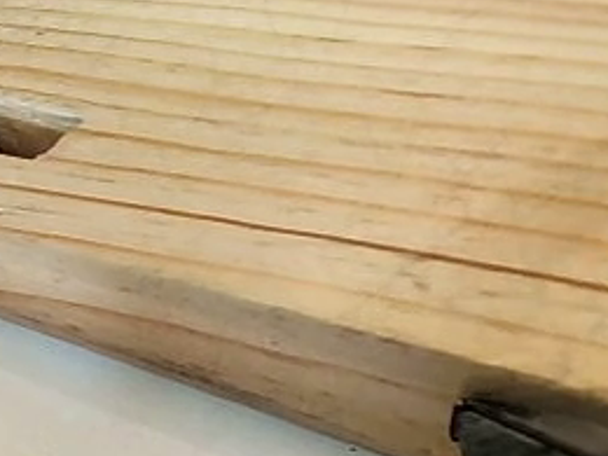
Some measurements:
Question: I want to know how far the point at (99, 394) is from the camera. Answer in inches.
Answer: 4.9 inches

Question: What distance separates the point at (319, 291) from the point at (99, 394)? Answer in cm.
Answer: 5.1 centimetres

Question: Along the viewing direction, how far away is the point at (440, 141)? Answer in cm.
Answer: 12.4 centimetres

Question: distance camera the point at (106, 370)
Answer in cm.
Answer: 13.0 centimetres

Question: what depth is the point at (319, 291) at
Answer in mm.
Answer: 102 millimetres

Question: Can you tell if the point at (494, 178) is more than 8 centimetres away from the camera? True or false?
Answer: true

